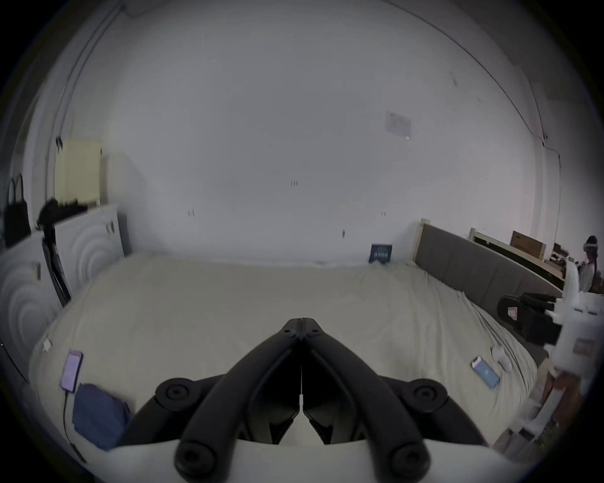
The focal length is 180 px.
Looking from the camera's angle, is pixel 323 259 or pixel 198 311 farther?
pixel 323 259

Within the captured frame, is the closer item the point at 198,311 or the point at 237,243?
the point at 198,311

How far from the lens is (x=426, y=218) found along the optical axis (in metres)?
1.183

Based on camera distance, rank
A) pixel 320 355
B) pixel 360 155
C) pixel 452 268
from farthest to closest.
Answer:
pixel 360 155, pixel 452 268, pixel 320 355

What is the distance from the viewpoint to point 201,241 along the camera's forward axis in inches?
39.73

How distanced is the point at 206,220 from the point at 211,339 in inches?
29.01

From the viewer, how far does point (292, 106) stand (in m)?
0.866

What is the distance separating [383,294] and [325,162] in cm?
79.8

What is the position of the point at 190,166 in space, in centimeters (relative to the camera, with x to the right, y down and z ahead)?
(-67.4, -45.6, 88.2)

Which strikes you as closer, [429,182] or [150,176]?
[150,176]

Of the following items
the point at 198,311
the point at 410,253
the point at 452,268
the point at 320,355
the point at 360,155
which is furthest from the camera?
the point at 410,253

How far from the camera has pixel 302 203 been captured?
103.7 cm

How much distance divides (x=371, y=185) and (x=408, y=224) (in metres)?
0.431

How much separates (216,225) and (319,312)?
2.530 ft

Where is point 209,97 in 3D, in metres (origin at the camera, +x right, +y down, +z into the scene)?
(-0.579, -0.903, 0.768)

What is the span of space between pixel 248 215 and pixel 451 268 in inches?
47.95

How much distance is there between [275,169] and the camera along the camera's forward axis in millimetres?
963

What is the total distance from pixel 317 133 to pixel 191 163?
782mm

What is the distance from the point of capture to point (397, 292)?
31.35 inches

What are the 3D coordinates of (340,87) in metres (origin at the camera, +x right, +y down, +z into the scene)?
(0.250, -1.005, 0.852)

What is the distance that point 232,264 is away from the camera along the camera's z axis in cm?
103.5

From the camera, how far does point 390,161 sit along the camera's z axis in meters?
1.033

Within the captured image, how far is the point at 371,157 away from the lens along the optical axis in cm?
101.0
